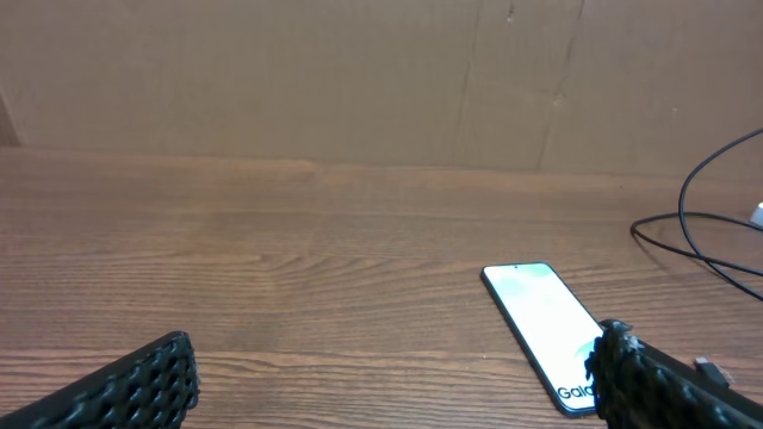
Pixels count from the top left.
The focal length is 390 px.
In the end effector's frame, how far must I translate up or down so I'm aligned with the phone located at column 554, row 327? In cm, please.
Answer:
15.5cm down
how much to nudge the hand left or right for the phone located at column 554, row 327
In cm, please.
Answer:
14.5cm right
